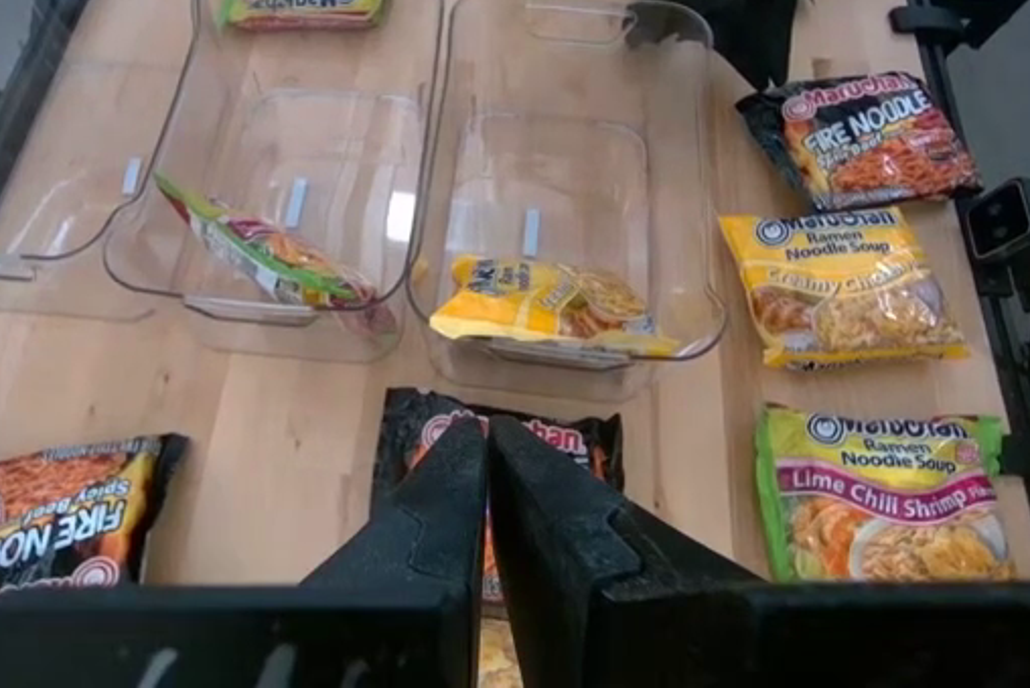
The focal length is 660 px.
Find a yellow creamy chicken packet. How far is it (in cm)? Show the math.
Location: (840, 283)
Opposite edges: (747, 295), (933, 278)
Size in pixels = sqrt((933 - 747)^2 + (295 - 278)^2) = 187 px
Real size: about 12.2 cm
Depth = focal length * real size / size in pixels = 660 * 12.2 / 187 = 43.1 cm
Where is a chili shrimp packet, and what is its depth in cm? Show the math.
Location: (876, 492)
Opposite edges: (759, 492), (994, 492)
Size in pixels = 994 - 759 = 235 px
Real size: about 13.0 cm
Depth = focal length * real size / size in pixels = 660 * 13.0 / 235 = 36.5 cm
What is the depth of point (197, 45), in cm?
55.0
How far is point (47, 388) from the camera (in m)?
0.435
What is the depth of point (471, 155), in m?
0.509
